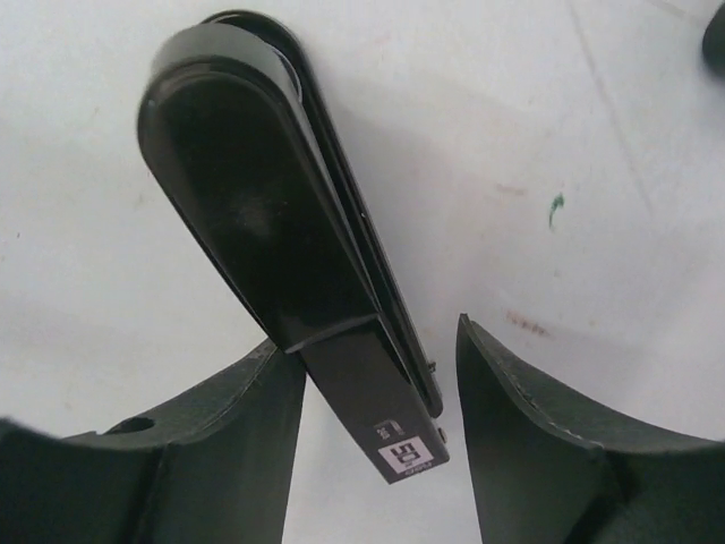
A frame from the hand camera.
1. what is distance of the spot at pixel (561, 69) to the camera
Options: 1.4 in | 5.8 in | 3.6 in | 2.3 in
5.8 in
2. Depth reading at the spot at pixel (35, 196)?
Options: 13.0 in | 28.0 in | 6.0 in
6.0 in
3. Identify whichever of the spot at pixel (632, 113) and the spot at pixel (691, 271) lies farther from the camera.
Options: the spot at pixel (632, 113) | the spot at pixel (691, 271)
the spot at pixel (691, 271)
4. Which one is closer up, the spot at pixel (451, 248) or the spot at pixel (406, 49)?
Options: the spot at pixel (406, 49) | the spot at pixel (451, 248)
the spot at pixel (406, 49)
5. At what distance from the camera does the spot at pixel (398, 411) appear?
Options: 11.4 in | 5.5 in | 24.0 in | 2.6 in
5.5 in
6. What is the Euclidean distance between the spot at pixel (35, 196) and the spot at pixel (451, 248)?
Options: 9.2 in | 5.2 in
5.2 in
